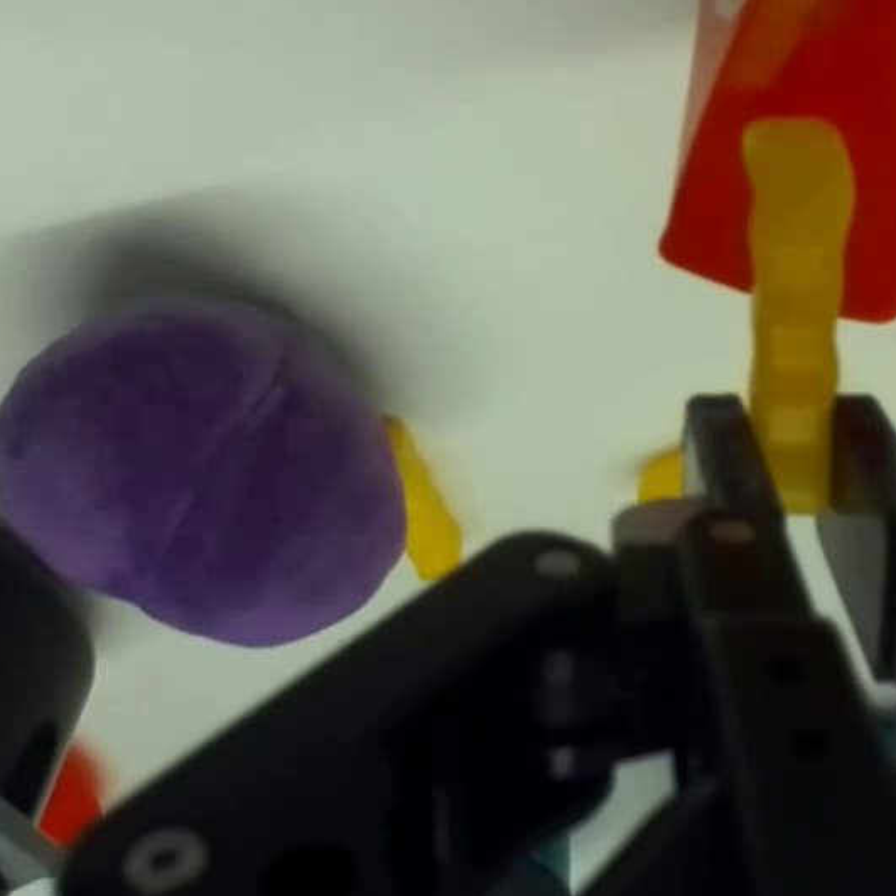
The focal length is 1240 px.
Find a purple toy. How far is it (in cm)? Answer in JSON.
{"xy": [191, 464], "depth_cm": 23.9}
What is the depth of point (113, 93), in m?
0.243
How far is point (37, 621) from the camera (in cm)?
33.8
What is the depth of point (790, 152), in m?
0.157
